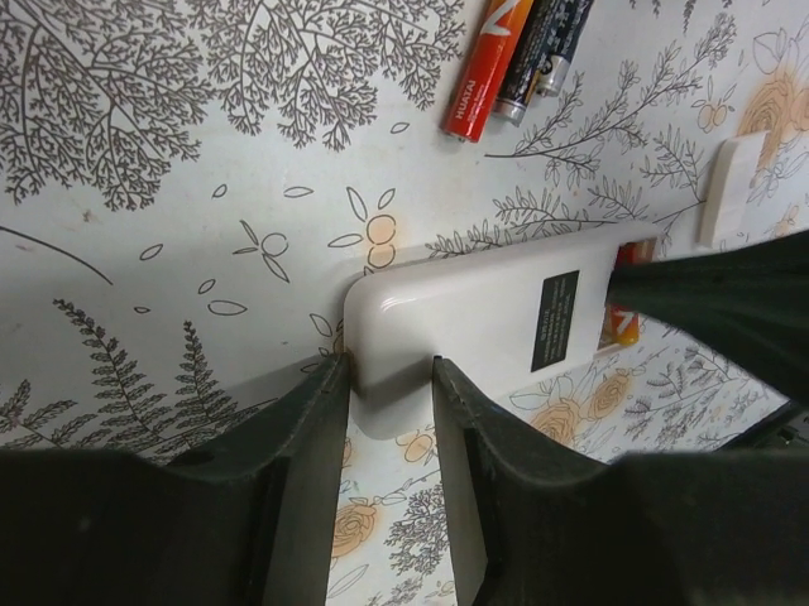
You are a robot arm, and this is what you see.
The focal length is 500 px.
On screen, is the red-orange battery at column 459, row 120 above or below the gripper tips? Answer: In the image, the red-orange battery at column 459, row 120 is above the gripper tips.
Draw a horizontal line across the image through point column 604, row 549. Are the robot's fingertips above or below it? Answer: In the image, the robot's fingertips are above point column 604, row 549.
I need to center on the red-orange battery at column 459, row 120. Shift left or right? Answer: The answer is right.
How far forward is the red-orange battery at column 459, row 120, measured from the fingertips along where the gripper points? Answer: The red-orange battery at column 459, row 120: 0.043 meters.
